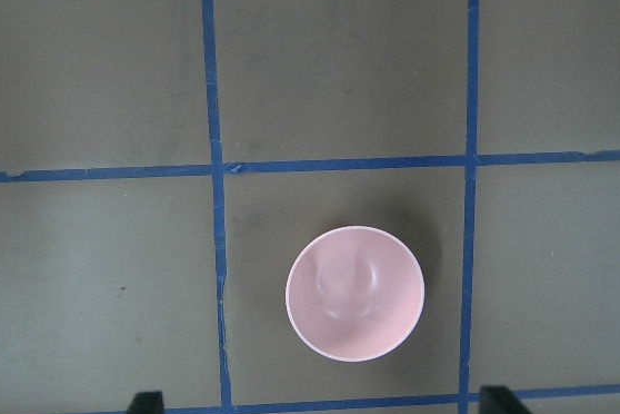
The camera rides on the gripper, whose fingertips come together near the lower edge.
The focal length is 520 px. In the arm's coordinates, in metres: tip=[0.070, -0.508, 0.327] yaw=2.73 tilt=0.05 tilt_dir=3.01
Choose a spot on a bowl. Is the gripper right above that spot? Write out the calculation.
Bowl: at (356, 291)
Where the gripper would land: (279, 246)
Gap right in the image ~ 0.072 m
Gap up in the image ~ -0.046 m
Image right, in the arm's axes = (cos(yaw), sin(yaw)) = (cos(2.73), sin(2.73)) = (-0.916, 0.400)
Image up, in the arm's axes = (-sin(yaw), cos(yaw)) = (-0.400, -0.916)
Move = gap right * image right + gap up * image up = 0.072 * (-0.916, 0.400) + (-0.046) * (-0.400, -0.916) = (-0.048, 0.071) m
New position = tip + move = (0.070, -0.508) + (-0.048, 0.071) = (0.022, -0.437) m
Distance to move = sqrt((-0.048)**2 + 0.071**2) = 0.086 m
Lined up (within 0.02 m)? 0.086 >= 0.02, so no
